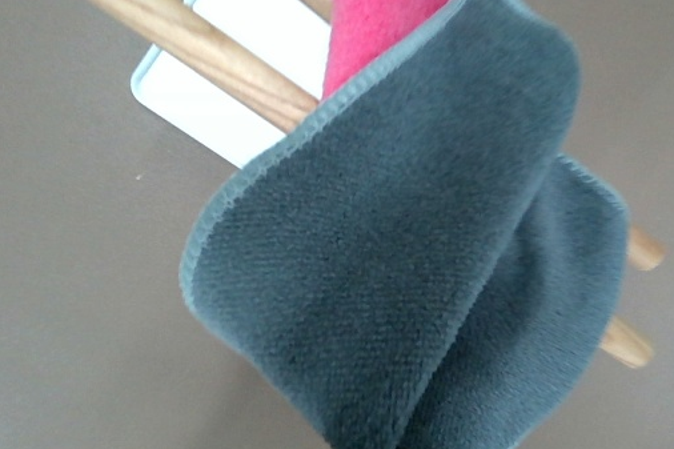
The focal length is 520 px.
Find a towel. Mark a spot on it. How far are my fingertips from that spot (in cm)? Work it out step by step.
Where the fingertips would meet: pixel (374, 434), depth ≈ 16.4 cm
Towel: pixel (412, 263), depth ≈ 13.6 cm
Ahead = object depth − fingertip depth = 13.6 − 16.4 = -2.8 cm
Right of the fingertips ≈ 1.2 cm
Down from the fingertips ≈ -5.6 cm
Distance = √(ahead² + right² + down²) = √((-2.8)² + 1.2² + (-5.6)²) = 6.4 cm
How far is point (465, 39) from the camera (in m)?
0.156
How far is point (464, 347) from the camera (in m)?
0.157
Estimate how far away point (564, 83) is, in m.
0.159
